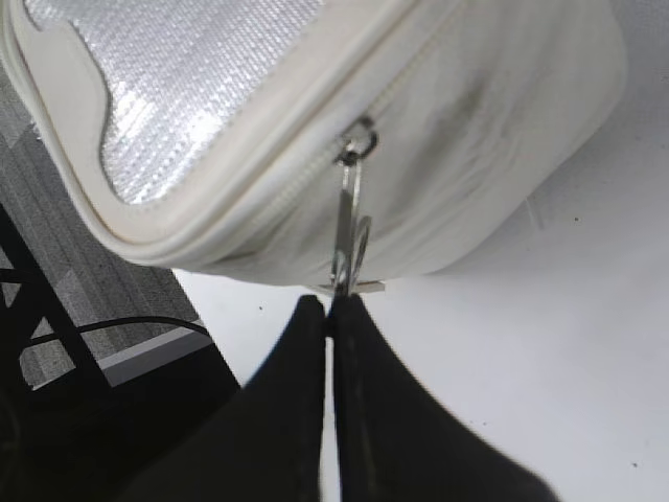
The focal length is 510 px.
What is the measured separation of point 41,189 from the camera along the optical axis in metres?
1.621

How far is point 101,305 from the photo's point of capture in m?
1.434

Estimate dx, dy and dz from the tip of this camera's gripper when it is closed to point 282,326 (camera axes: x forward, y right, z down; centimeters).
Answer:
(15.6, -2.8, 2.6)

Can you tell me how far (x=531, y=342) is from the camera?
21.9 cm

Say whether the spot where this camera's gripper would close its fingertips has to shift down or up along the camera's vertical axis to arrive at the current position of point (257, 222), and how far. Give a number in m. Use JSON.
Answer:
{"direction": "up", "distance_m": 0.028}

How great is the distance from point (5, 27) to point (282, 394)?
7.24 inches

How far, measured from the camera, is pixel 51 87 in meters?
0.164

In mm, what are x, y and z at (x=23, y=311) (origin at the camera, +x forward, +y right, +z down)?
(464, -281, 71)

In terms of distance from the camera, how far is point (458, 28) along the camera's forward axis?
11.0cm

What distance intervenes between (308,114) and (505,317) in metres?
0.156

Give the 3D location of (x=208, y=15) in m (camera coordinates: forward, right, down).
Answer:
(0.133, -0.033, -0.056)

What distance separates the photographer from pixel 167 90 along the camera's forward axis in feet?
0.443

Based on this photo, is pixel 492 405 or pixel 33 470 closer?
pixel 492 405

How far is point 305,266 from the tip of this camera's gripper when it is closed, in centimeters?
3.4

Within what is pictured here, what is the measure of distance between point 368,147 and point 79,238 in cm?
158.9

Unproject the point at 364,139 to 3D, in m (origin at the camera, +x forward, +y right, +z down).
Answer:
(0.114, 0.006, -0.021)

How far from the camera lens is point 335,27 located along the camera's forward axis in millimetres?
106

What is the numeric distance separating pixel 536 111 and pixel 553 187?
0.074 meters

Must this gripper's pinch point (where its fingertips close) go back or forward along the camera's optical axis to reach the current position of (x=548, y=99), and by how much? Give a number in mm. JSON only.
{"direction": "forward", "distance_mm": 38}

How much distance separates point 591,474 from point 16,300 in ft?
1.518

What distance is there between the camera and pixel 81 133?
0.493 ft

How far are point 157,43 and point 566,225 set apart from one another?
17.3 cm

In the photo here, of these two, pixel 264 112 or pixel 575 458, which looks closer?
pixel 264 112

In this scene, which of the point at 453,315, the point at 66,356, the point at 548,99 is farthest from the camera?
the point at 66,356

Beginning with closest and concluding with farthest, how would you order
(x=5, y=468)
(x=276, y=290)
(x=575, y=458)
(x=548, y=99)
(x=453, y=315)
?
(x=548, y=99), (x=575, y=458), (x=453, y=315), (x=276, y=290), (x=5, y=468)

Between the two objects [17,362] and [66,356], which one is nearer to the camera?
[17,362]

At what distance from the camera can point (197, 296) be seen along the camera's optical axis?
0.308m
